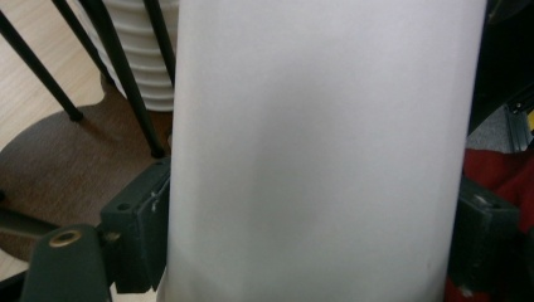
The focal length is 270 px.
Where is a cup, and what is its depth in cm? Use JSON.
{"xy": [315, 151], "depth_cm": 5.3}
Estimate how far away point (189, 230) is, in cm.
6.3
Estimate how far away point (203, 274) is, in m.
0.062
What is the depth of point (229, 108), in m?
0.055
